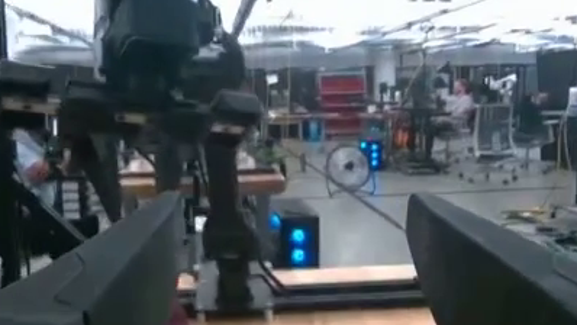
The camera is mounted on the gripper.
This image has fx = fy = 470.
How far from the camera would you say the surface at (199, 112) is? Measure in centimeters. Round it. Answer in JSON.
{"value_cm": 33}
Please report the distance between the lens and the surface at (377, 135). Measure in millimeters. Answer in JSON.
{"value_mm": 4814}
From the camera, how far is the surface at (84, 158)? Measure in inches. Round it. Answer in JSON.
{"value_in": 13}
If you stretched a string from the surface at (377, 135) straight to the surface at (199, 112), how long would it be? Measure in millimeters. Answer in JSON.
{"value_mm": 4587}
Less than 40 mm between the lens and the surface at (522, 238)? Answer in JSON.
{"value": false}
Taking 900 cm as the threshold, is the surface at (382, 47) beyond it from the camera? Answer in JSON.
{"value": false}
